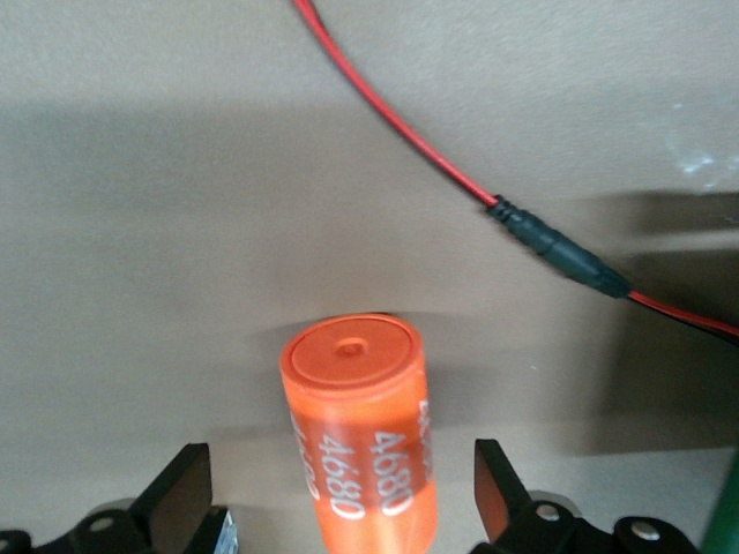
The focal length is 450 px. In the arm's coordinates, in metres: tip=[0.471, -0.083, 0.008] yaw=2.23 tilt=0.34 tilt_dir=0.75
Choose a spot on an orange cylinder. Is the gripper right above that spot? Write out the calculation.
Orange cylinder: pixel (360, 434)
Where the gripper would land: (345, 451)
Gap right in the image ~ 0.007 m
Gap up in the image ~ 0.030 m
Image right, in the arm's axes = (cos(yaw), sin(yaw)) = (cos(2.23), sin(2.23)) = (-0.612, 0.790)
Image up, in the arm's axes = (-sin(yaw), cos(yaw)) = (-0.790, -0.612)
Move = gap right * image right + gap up * image up = 0.007 * (-0.612, 0.790) + 0.030 * (-0.790, -0.612) = (-0.028, -0.013) m
Target = tip + move = (0.471, -0.083) + (-0.028, -0.013) = (0.443, -0.096) m
Distance to move = sqrt((-0.028)**2 + (-0.013)**2) = 0.031 m
Lined up (within 0.02 m)? 0.031 >= 0.02, so no
